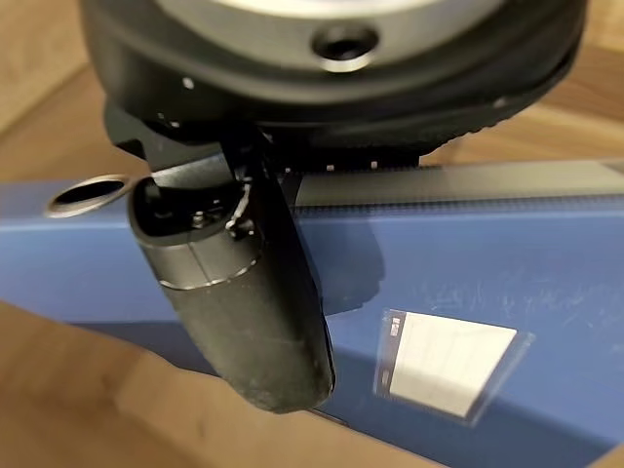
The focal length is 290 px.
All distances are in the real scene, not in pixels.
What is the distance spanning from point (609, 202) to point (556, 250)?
0.017 metres

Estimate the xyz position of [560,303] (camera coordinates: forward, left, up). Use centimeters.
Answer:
(9.4, -7.9, -1.9)

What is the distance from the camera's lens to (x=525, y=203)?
77 millimetres

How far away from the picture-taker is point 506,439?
0.163m

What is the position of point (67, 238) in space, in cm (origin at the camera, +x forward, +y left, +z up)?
(12.0, 9.8, 0.2)

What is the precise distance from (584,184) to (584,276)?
2.7cm

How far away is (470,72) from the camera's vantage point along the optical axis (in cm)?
4.9

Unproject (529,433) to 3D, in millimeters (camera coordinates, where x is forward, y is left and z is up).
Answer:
(154, -114, -99)

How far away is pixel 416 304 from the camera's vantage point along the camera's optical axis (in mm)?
104

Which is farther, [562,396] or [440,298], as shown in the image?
[562,396]

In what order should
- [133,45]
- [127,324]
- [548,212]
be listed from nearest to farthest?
[133,45] < [548,212] < [127,324]

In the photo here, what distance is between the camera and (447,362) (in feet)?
0.420

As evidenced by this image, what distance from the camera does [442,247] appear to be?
84 millimetres

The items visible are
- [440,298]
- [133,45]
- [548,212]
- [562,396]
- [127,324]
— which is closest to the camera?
[133,45]

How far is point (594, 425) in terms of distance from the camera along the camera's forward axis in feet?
0.440

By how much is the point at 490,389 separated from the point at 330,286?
0.100m

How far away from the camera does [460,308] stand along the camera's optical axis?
0.102m

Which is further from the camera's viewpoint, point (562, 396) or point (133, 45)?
point (562, 396)

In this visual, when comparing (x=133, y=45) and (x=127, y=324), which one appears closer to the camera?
(x=133, y=45)

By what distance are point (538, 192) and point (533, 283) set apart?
0.029 metres

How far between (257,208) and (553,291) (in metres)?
0.093

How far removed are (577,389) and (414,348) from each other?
0.231ft

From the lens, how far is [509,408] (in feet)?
0.468
